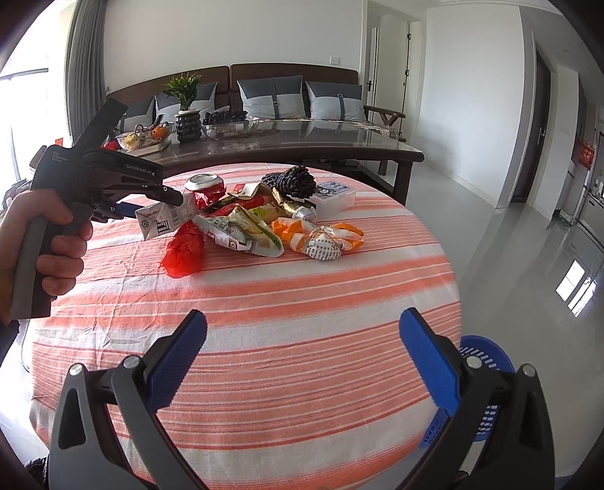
Input: Now find how far the carton @ (161,222) is from the round table @ (264,313).
Output: 5.7 inches
Input: Depth estimate for the carton @ (161,222), please.
Output: 8.5 inches
Input: What's the distance from my viewpoint to the spot at pixel (349,109)?
Output: 73.1 inches
Input: I'd like to know how much farther the spot at pixel (402,67) is than the spot at pixel (132,262) from where the camera is.
Output: 75.2 inches
Input: Report the depth value at the round table @ (264,313).
Output: 8.4 inches
